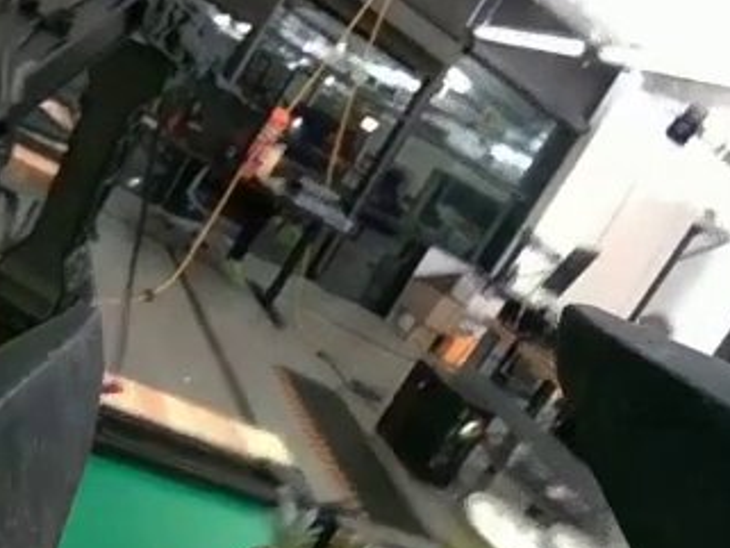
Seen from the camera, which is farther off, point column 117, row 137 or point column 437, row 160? point column 437, row 160
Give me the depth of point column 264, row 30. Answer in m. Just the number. 4.70
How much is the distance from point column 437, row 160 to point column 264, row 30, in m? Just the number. 1.52
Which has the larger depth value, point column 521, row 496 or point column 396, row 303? point column 396, row 303
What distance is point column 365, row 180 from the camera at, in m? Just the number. 5.17
